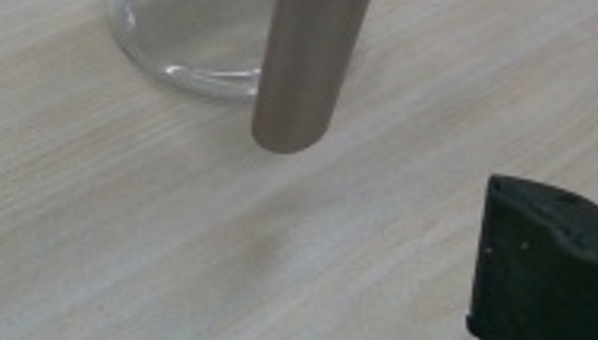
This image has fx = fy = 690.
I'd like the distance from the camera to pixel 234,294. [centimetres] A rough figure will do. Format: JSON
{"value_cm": 16}

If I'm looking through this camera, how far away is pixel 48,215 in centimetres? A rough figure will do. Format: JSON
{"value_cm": 17}

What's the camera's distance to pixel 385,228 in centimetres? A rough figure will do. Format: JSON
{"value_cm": 18}

